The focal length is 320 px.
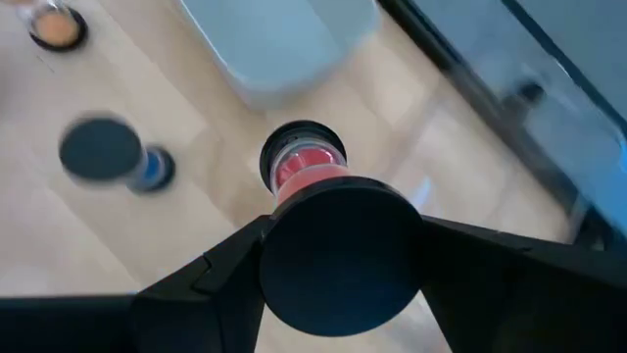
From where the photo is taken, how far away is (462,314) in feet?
0.241

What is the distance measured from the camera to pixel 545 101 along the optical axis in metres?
0.388

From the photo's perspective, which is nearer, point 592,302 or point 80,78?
point 592,302

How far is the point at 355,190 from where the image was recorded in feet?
0.267

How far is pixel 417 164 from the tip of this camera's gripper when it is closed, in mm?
264

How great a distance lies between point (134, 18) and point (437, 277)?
1.177 ft

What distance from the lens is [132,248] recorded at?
28.4 cm

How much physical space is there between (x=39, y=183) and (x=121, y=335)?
1.063 ft

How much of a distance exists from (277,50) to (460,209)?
263 millimetres

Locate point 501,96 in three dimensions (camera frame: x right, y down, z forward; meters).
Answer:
(0.219, -0.093, 0.369)

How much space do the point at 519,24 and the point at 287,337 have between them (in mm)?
461

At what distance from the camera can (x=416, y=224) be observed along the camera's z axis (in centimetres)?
9.1

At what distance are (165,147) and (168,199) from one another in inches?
1.94

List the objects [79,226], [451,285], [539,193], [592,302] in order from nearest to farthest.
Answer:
[592,302]
[451,285]
[79,226]
[539,193]

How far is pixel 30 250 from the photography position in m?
0.268

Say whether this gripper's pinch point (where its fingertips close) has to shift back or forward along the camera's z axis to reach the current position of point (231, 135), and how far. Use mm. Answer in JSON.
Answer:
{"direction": "forward", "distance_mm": 206}

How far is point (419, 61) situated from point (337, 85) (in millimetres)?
106

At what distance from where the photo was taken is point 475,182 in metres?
0.361

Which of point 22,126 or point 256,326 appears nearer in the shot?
point 256,326

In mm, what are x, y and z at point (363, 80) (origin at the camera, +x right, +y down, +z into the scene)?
(56, -105, 351)

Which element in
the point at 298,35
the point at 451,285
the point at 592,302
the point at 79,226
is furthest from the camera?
the point at 298,35

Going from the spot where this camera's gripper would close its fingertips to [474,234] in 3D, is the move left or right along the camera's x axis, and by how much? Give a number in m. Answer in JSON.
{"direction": "right", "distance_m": 0.028}

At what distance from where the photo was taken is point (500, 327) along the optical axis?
6.1 centimetres

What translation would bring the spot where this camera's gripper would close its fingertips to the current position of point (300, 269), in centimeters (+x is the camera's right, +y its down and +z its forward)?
(-1.4, 0.6, -2.5)

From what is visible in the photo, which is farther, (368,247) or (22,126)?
(22,126)

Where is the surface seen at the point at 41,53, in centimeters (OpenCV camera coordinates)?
(-25.0, -11.3, 29.1)

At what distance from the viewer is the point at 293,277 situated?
84 mm
